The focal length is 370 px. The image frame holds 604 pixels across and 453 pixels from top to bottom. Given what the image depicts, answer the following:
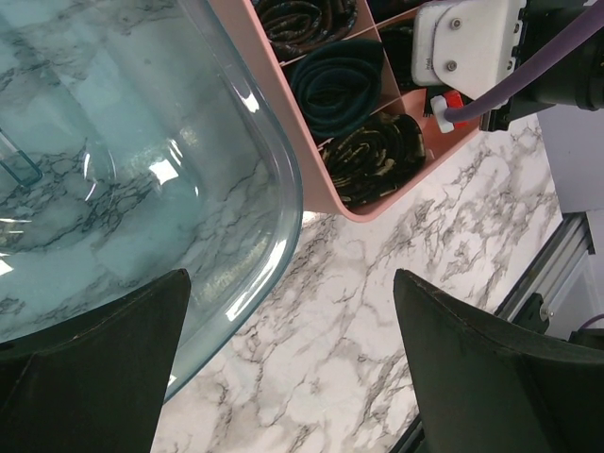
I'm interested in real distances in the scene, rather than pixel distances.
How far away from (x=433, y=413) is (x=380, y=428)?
1.147 feet

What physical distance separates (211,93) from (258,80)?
6.5 centimetres

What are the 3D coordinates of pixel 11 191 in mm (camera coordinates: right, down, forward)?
(-177, -24, 221)

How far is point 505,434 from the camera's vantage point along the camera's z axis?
6.8 centimetres

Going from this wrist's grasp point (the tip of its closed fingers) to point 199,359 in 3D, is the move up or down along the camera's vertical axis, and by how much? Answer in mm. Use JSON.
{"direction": "down", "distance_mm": 53}

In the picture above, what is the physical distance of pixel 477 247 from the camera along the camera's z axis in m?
0.50

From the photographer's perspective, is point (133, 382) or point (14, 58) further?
point (14, 58)

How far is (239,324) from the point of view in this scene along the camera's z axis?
0.22 meters

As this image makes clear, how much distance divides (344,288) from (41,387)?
1.044ft

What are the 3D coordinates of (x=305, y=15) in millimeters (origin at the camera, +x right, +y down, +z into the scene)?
(1, -167, 285)

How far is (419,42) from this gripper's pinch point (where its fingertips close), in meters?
0.14

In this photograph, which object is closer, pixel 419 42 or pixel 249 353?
pixel 419 42

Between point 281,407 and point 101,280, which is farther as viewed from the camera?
point 281,407

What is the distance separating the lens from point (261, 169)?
12.39 inches

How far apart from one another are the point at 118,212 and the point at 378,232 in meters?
0.25

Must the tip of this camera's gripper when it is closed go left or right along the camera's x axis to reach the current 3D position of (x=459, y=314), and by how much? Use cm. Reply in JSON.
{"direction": "right", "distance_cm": 4.6}

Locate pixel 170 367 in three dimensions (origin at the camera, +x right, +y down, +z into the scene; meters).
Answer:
(-0.047, 0.048, 0.129)

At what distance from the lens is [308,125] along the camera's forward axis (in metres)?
0.26

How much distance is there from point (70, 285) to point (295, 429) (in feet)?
0.77

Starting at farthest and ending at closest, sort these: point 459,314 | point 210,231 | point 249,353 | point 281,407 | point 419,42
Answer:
point 281,407 > point 249,353 > point 210,231 > point 419,42 > point 459,314

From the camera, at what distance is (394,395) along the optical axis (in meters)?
0.42

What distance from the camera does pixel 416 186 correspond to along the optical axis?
16.79 inches

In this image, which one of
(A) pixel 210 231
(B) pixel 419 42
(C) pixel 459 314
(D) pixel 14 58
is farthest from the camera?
(A) pixel 210 231

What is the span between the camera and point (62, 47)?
0.23m

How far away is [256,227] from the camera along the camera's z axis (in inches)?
12.37

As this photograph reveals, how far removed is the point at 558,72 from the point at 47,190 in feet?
1.06

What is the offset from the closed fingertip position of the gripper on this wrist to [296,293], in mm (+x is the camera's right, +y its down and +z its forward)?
(-1, 38, 190)
